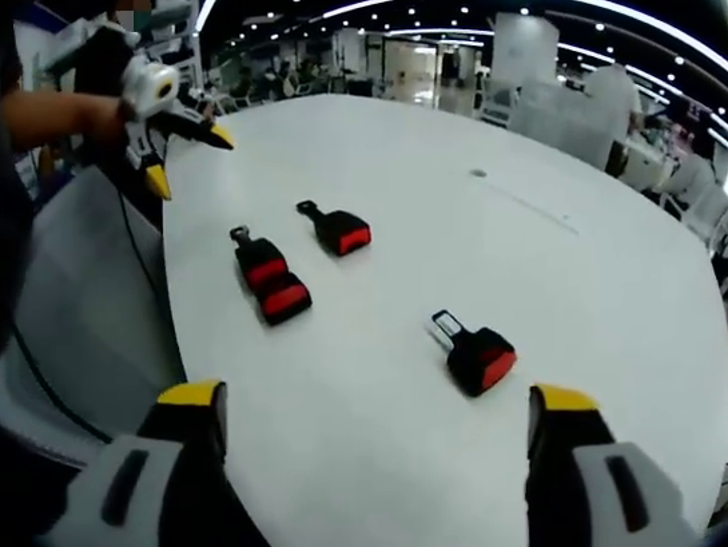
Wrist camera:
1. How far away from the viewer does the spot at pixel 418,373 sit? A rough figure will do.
Approximately 23 centimeters.
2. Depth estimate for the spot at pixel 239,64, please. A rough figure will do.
Approximately 411 centimeters.
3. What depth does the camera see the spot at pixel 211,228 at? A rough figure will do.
Approximately 41 centimeters.
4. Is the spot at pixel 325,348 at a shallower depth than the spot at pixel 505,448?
No.
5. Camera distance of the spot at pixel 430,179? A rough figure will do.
Approximately 52 centimeters.
